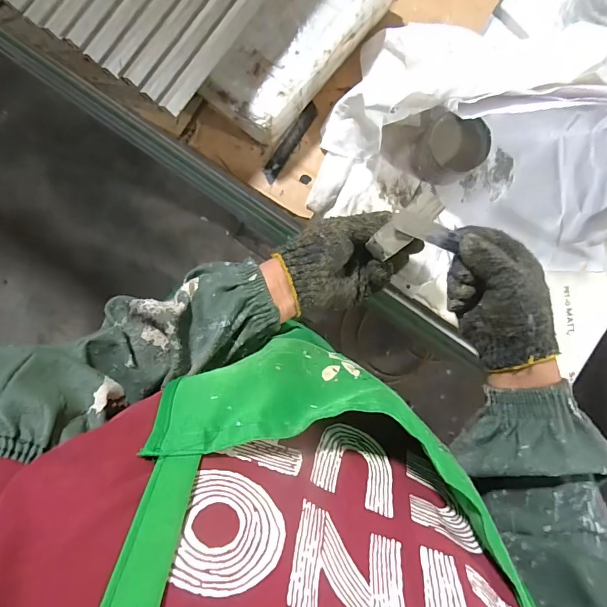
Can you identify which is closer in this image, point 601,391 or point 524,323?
point 524,323

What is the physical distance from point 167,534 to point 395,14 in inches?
20.38

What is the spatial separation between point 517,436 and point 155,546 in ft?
0.950

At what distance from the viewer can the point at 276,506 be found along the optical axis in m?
0.176

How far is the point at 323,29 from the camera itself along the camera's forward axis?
1.205ft

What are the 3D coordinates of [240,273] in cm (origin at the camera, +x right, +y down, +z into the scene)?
(-5.5, -2.6, 34.1)

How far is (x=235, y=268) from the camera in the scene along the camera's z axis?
34.6 centimetres

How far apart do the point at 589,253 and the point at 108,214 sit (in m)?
1.392

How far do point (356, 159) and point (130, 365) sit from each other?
12.18 inches

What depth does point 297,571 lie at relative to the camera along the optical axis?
0.153 m

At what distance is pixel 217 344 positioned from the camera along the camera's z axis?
1.004 feet

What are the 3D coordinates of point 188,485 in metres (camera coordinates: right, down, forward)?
(-0.049, 0.078, 0.169)

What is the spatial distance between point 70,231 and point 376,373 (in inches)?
45.49

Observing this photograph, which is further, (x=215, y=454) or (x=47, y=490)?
(x=215, y=454)

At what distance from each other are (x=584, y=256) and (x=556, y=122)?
6.07 inches

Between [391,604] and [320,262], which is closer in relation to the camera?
[391,604]

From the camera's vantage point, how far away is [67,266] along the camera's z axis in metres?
1.362

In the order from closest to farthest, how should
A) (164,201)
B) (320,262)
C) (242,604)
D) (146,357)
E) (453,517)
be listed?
(242,604) → (453,517) → (146,357) → (320,262) → (164,201)

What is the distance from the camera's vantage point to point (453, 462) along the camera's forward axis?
277 millimetres

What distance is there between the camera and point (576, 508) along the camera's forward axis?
1.006 ft

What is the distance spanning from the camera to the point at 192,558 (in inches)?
5.76

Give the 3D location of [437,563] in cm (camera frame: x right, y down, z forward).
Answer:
(6.1, 11.9, 17.9)

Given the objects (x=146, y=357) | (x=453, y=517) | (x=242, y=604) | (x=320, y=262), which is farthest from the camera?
(x=320, y=262)
